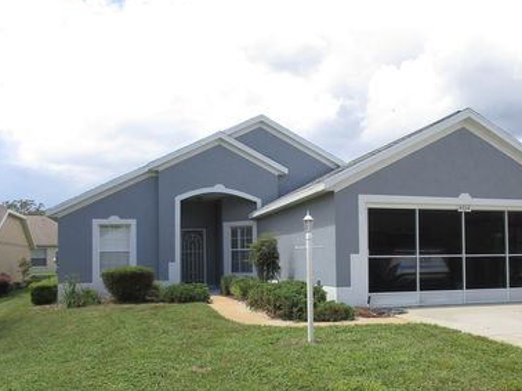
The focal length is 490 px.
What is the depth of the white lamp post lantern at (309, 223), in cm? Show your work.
Endpoints: (307, 211), (310, 232)
Actual size ≈ 36.0 cm
Apparent size = √((310 − 307)² + (232 − 211)²) = 21 px
Depth = focal length × actual size / apparent size = 490 × 36.0 / 21 = 840.0 cm
